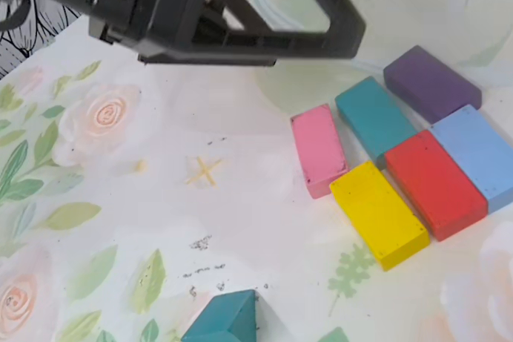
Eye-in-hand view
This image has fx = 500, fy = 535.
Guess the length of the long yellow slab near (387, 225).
6.1 cm
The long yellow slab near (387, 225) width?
3.1 cm
